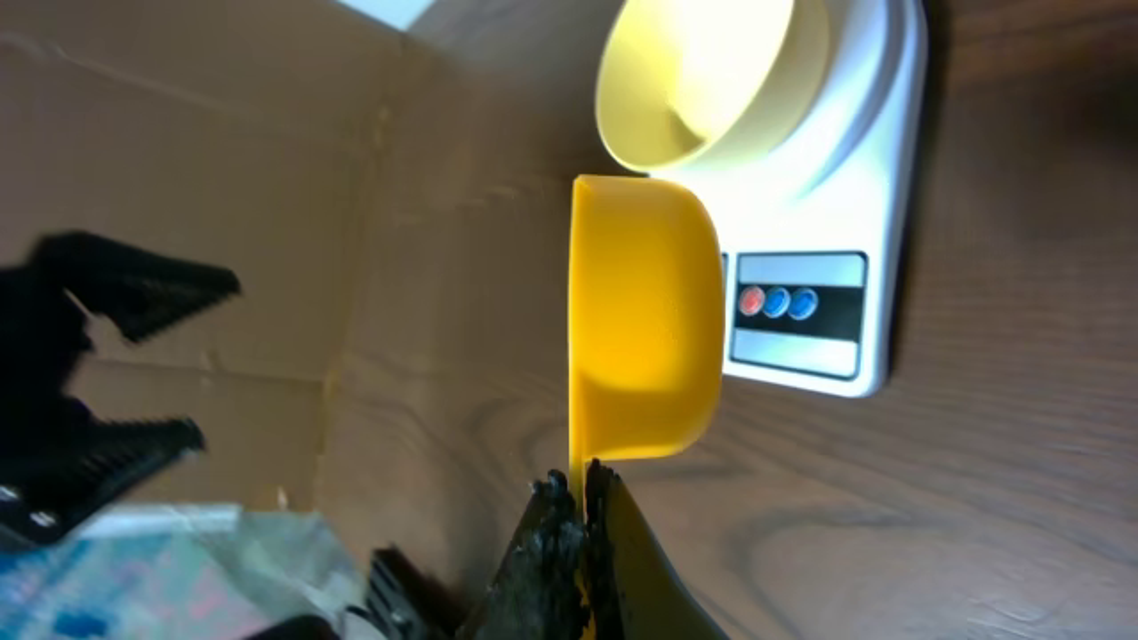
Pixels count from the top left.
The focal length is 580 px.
[request] which is nearer, the scale located at column 808, row 205 or the bright yellow scoop located at column 646, row 265
[reply] bright yellow scoop
[request] If you measured the bright yellow scoop located at column 646, row 265 with a tape, what would you get along its longest side (centimetres)? Number only.
[reply] 5.3
[request] Do you know how wide the bright yellow scoop located at column 646, row 265 is (centimetres)? Number only.
[reply] 2.8
